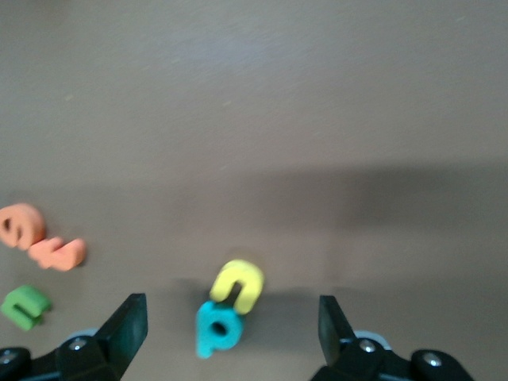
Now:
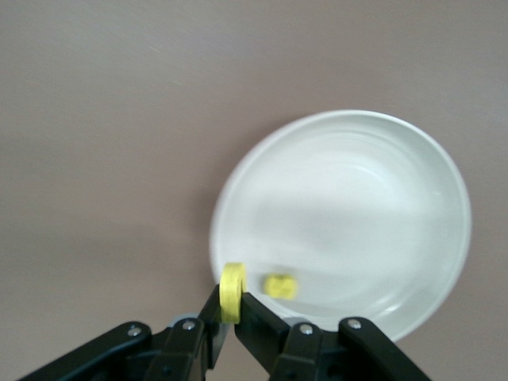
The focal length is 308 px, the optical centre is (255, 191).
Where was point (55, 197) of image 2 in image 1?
[476, 131]
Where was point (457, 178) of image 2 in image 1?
out of view
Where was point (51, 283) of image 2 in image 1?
[472, 286]
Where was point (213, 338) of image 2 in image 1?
on the gripper
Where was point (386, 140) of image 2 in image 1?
out of view
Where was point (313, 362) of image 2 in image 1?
on the gripper
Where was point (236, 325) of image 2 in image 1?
on the gripper
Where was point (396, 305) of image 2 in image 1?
out of view
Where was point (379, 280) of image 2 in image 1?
out of view
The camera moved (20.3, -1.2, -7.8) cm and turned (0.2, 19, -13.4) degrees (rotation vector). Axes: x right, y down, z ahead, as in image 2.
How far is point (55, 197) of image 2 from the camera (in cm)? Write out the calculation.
In image 1: (476, 131)
Lens distortion: small
Without the rotation = (476, 131) rotated by (-0.2, -19, 13.4) degrees = (354, 175)
Shift in x = 354 - 55 = 299 px
Pixels from centre = 354 - 255 = 99 px
Depth = (focal length * move right - pixels from centre * move ahead) / shift = (308 * 20.3 - 99 * (-7.8)) / 299 = (6252.4 - (-772.2)) / 299 = 7024.6 / 299 = 23.5 cm
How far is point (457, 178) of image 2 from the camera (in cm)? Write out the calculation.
In image 1: out of view, so can't triangulate
Estimated depth ≈ 22.7 cm
